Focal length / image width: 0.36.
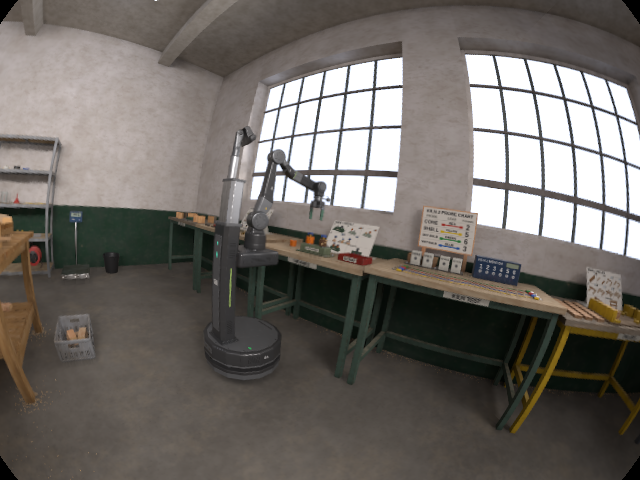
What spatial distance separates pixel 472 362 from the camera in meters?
1.44

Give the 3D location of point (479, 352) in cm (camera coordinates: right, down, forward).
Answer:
(129.2, 91.2, 142.1)

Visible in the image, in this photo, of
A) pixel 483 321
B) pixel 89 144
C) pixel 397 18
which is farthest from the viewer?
pixel 89 144

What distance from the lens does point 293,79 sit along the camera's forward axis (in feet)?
9.13

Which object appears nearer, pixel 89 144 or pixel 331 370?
pixel 331 370

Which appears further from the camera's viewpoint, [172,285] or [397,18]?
[172,285]

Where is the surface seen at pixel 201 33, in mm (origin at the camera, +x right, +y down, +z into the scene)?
(-1771, -3086, 2169)

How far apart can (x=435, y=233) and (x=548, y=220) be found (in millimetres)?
1101

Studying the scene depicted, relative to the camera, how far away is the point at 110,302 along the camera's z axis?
5.480 feet

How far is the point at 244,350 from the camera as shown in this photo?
1.25 m

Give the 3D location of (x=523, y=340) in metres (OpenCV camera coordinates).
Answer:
(1.556, 0.769, 1.175)

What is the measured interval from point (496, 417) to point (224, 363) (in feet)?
5.99

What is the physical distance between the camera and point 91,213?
2243 millimetres

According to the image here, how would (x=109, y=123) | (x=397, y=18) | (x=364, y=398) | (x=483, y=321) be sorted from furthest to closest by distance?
(x=109, y=123)
(x=397, y=18)
(x=483, y=321)
(x=364, y=398)

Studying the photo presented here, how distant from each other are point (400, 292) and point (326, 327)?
86.2cm

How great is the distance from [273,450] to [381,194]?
2.17 m

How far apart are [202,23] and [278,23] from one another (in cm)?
102.3

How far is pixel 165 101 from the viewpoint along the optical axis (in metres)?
2.83

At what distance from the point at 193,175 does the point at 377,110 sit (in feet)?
10.71

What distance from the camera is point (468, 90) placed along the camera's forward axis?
1.57 meters

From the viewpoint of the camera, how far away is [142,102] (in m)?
2.50

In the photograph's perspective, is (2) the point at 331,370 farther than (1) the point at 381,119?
No

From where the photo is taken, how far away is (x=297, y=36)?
242.7 centimetres
